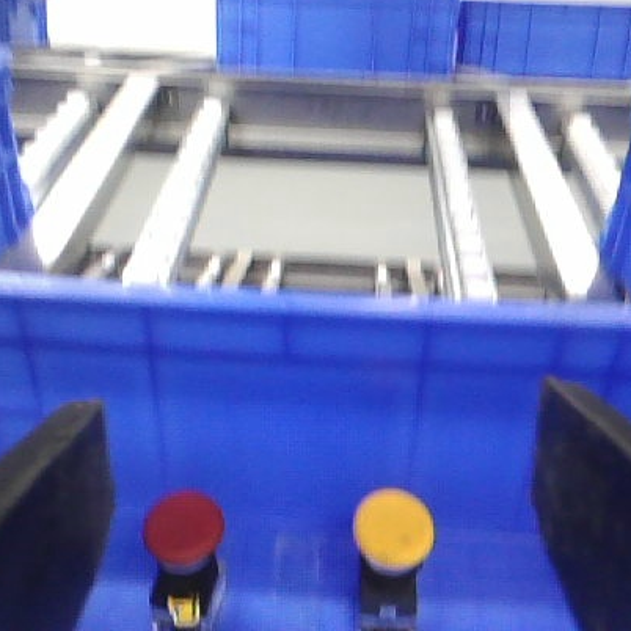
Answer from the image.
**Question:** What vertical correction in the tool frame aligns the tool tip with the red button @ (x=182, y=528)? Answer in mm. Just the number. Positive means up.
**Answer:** -192

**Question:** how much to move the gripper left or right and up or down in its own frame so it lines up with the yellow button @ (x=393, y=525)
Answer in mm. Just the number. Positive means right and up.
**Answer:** [38, -191]

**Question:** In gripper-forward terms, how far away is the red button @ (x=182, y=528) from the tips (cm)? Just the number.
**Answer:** 20.3

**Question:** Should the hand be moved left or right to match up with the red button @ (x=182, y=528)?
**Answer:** left

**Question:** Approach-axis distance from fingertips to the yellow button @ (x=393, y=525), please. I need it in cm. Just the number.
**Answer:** 20.4

